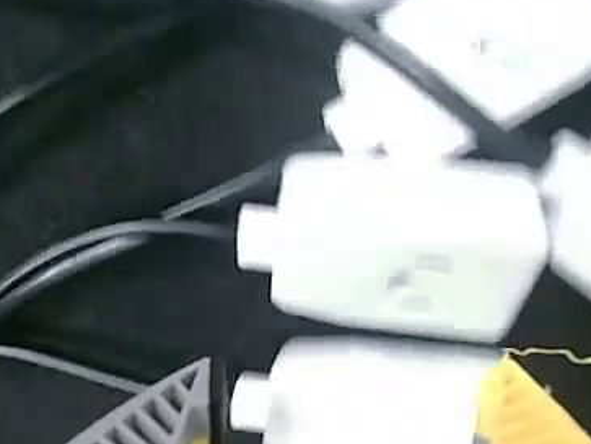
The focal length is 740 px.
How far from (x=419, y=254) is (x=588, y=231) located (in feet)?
0.11

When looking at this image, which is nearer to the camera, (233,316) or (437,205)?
(437,205)

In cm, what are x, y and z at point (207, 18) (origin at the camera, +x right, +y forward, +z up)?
(-1.9, 16.3, 4.4)

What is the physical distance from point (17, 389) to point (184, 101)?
2.89 inches

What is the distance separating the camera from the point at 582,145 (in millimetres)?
168

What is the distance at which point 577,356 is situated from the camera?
0.550ft

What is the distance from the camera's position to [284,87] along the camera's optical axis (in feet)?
0.54

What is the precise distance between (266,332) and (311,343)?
0.41 inches

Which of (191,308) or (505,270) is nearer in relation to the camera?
(505,270)

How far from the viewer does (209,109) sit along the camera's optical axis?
0.533 ft

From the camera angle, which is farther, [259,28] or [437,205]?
[259,28]

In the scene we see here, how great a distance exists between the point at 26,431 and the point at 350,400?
0.240 ft

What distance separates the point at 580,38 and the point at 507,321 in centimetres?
5.7

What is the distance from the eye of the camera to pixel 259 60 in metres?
0.16

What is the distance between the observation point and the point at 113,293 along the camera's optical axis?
16.1 centimetres

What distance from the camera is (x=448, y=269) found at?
14.2 centimetres

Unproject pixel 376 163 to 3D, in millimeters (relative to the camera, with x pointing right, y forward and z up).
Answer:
(16, 148, 11)

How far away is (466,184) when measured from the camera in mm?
144

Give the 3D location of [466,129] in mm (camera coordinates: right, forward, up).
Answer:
(33, 147, 18)

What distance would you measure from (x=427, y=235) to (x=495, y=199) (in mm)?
15

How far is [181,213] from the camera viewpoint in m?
0.16
